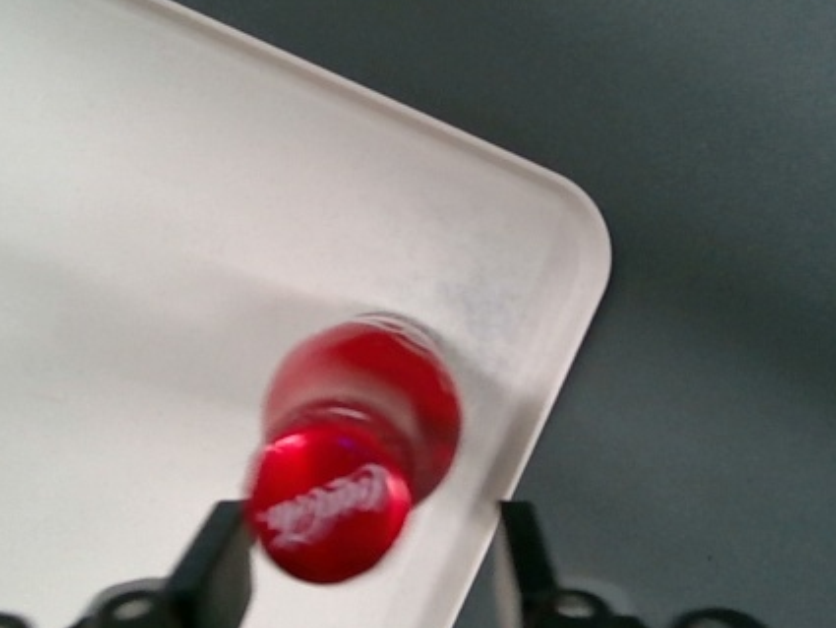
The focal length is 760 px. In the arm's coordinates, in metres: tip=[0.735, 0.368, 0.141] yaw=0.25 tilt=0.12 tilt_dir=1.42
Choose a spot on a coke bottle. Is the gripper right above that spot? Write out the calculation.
Coke bottle: at (357, 441)
Going straight down, the gripper lands at: (363, 538)
Error right in the image: about -0.001 m
Error up in the image: about 0.022 m
Image right, in the arm's axes = (cos(yaw), sin(yaw)) = (cos(0.25), sin(0.25)) = (0.969, 0.247)
Image up, in the arm's axes = (-sin(yaw), cos(yaw)) = (-0.247, 0.969)
Move = error right * image right + error up * image up = -0.001 * (0.969, 0.247) + 0.022 * (-0.247, 0.969) = (-0.006, 0.021) m
Goal = tip + move = (0.735, 0.368) + (-0.006, 0.021) = (0.729, 0.389) m
Length of the move = sqrt((-0.006)^2 + 0.021^2) = 0.022 m
Lined up (within 0.02 m)? 0.022 >= 0.02, so no
